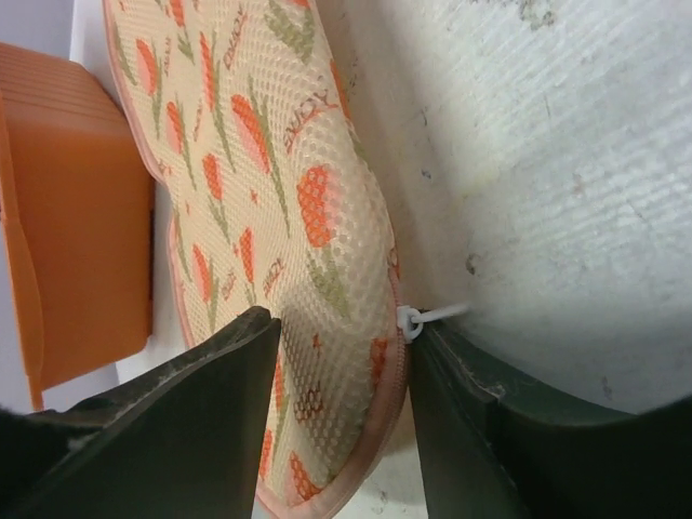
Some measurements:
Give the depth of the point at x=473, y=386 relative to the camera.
Approx. 82 mm
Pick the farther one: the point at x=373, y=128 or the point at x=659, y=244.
The point at x=373, y=128
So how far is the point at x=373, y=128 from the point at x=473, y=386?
Approx. 104 mm
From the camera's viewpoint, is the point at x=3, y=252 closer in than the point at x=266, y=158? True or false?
False
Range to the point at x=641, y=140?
Approx. 93 mm
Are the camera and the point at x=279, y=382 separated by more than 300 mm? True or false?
False
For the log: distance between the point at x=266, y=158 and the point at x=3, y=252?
Approx. 740 mm
